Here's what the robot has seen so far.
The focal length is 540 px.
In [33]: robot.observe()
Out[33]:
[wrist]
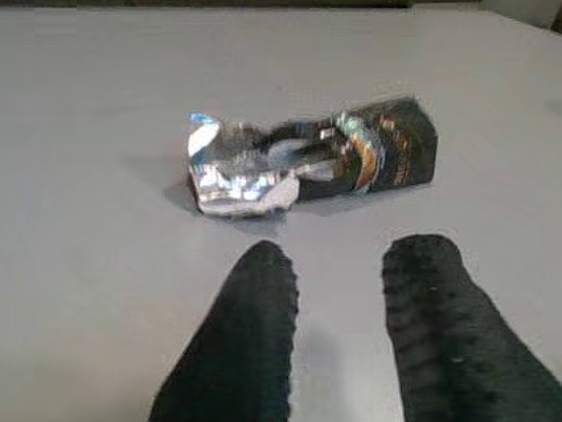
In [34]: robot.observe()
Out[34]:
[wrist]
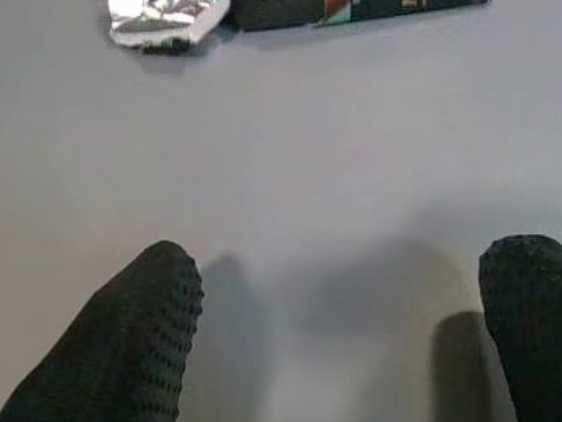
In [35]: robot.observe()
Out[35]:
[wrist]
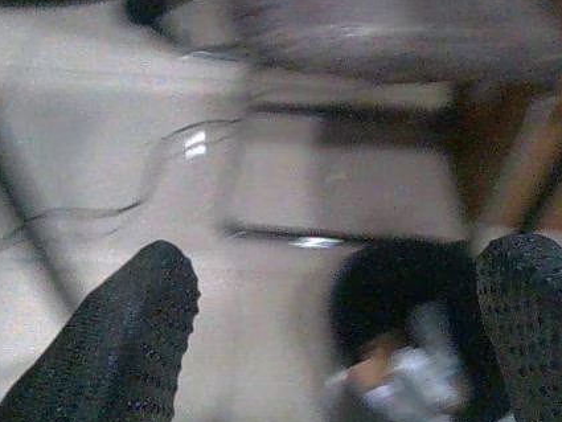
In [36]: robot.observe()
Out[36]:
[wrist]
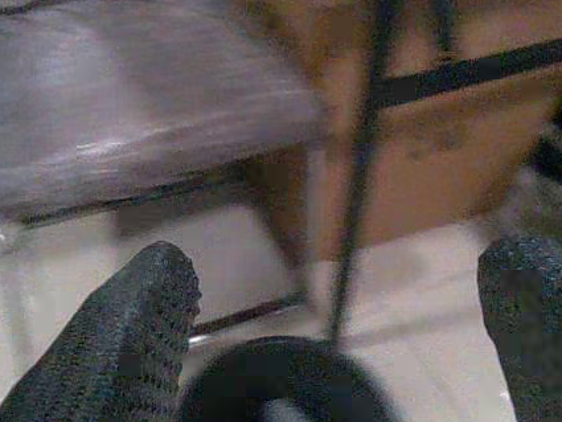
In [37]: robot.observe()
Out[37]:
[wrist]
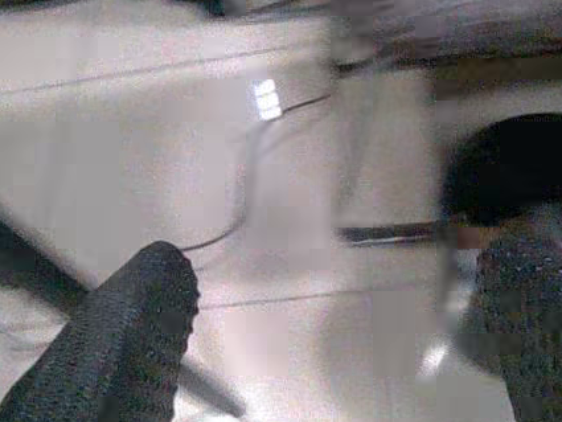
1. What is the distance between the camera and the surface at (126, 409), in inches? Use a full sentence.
In this image, the depth of the surface at (126, 409) is roughly 2.7 inches.
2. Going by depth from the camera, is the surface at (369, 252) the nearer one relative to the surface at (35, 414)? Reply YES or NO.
NO.
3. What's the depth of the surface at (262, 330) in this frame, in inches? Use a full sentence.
From the lens, the surface at (262, 330) is about 31.2 inches away.
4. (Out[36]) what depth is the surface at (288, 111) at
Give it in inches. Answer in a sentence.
The distance from the camera to the surface at (288, 111) comes out to 26.1 inches.
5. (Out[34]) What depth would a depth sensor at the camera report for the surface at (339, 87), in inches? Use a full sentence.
The range from the camera to the surface at (339, 87) is 6.1 inches.
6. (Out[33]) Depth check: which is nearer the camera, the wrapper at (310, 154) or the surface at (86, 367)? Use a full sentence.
In the depth comparison of the wrapper at (310, 154) and the surface at (86, 367), the closer one is the surface at (86, 367).
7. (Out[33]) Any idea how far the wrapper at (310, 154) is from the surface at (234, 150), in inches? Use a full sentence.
From the wrapper at (310, 154) to the surface at (234, 150) it is 1.3 inches.
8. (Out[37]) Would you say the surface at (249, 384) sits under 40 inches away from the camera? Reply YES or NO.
YES.
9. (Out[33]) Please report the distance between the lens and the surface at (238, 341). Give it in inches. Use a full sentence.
In camera coordinates, the surface at (238, 341) has a depth of 2.8 inches.
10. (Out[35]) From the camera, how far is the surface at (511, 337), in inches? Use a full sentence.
The range from the camera to the surface at (511, 337) is 3.5 inches.
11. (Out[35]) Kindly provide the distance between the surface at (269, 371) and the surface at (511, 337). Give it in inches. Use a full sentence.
The straight-line distance between the surface at (269, 371) and the surface at (511, 337) is 31.0 inches.
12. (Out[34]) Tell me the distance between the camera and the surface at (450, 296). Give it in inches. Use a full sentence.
In camera coordinates, the surface at (450, 296) has a depth of 4.3 inches.
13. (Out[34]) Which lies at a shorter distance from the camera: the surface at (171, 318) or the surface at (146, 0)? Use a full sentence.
The surface at (171, 318) and the surface at (146, 0) differ in depth, and the closer of them is the surface at (171, 318).
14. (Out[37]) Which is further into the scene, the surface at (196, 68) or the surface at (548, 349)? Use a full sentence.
Comparing how far the surface at (196, 68) and the surface at (548, 349) are from the camera, the farther is the surface at (196, 68).
